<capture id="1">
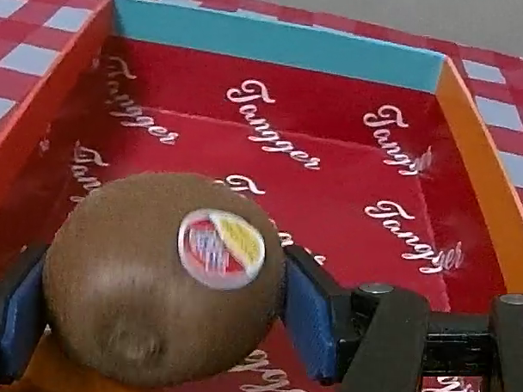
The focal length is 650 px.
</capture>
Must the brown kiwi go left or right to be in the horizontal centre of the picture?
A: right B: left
A
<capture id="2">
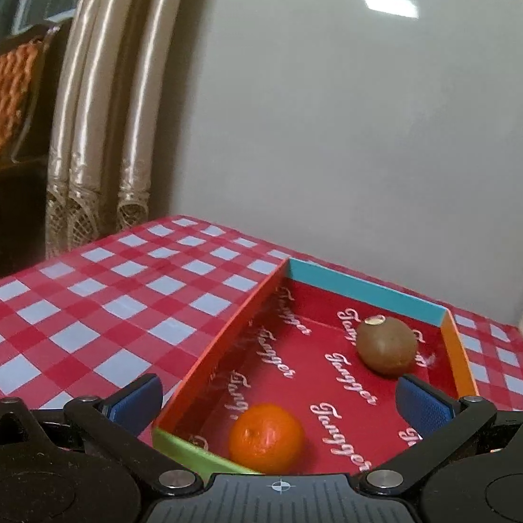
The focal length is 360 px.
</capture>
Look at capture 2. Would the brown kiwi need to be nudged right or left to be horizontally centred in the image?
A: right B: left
B
